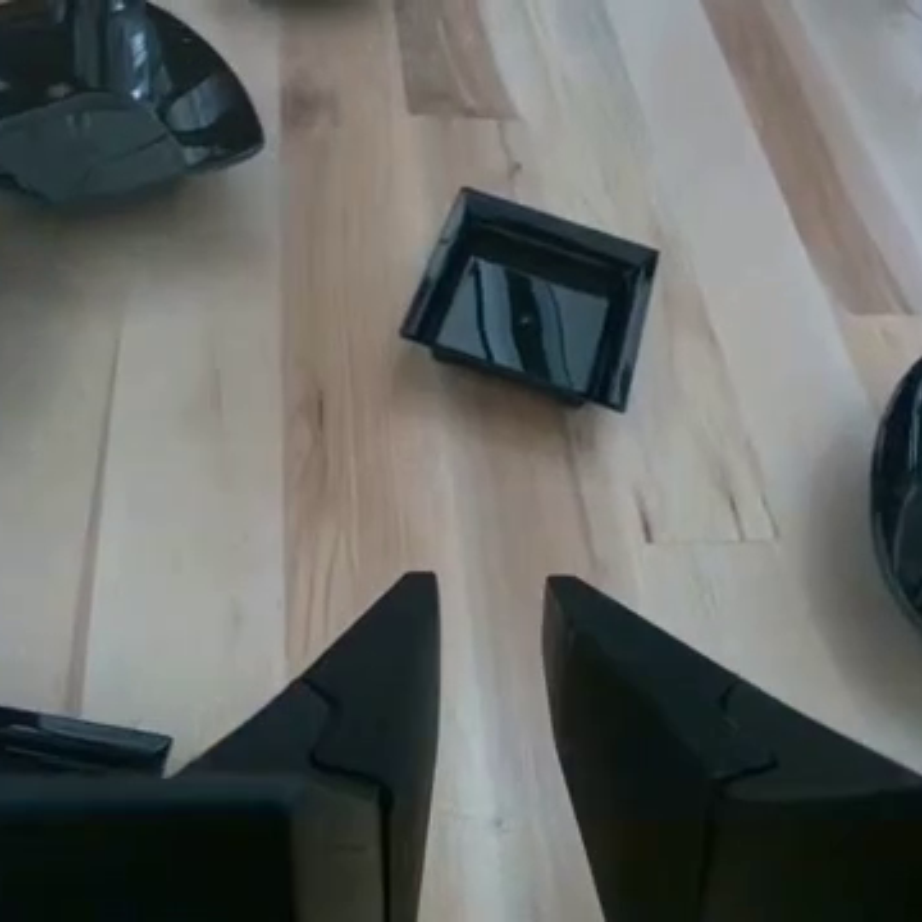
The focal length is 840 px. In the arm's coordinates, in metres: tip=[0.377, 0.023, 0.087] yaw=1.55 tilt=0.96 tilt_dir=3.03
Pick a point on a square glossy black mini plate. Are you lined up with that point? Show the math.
Square glossy black mini plate: pixel (533, 290)
Where the gripper would land, going straight down: (412, 773)
Error right in the picture ≈ 0.034 m
Error up in the picture ≈ 0.136 m
Picture right, in the arm's axes = (cos(yaw), sin(yaw)) = (cos(1.55), sin(1.55)) = (0.021, 1.000)
Picture up, in the arm's axes = (-sin(yaw), cos(yaw)) = (-1.000, 0.021)
Move = error right · picture right + error up · picture up = 0.034 · (0.021, 1.000) + 0.136 · (-1.000, 0.021) = (-0.135, 0.037) m
Target = tip + move = (0.377, 0.023) + (-0.135, 0.037) = (0.242, 0.060) m
Distance to move = √((-0.135)² + 0.037²) = 0.140 m
Lined up (within 0.02 m)? 0.140 ≥ 0.02, so no
